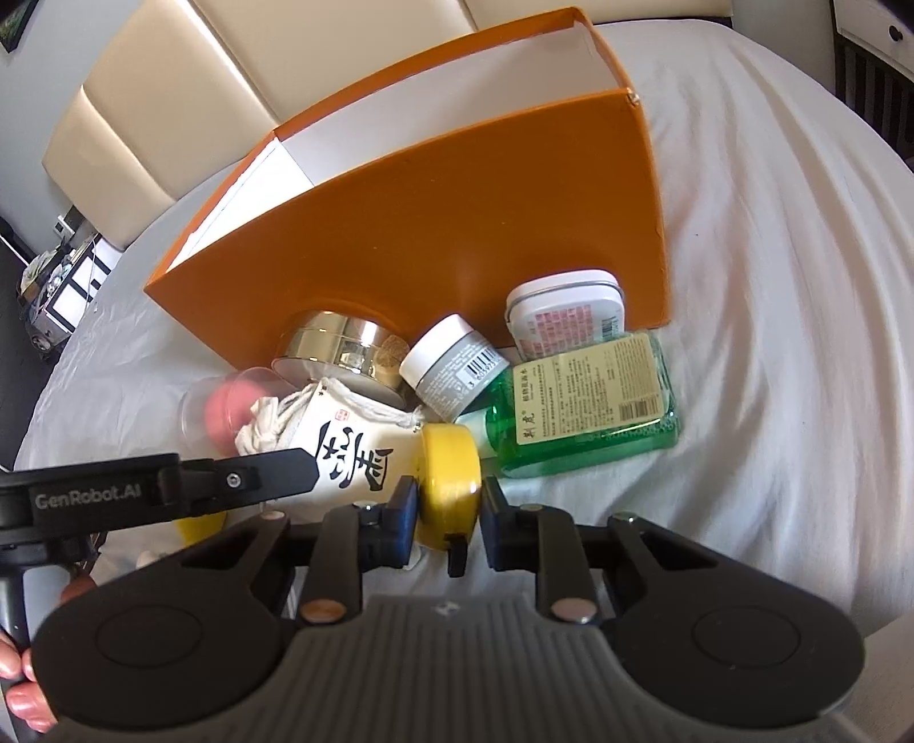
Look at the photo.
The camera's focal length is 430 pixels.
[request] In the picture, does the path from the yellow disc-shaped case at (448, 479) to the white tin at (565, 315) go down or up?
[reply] up
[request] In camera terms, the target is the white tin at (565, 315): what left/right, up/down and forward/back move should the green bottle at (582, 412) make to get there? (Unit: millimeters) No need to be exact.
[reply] 7 mm to the left, 36 mm up, 2 mm back
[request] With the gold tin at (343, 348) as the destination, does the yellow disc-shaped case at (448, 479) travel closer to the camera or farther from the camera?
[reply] farther
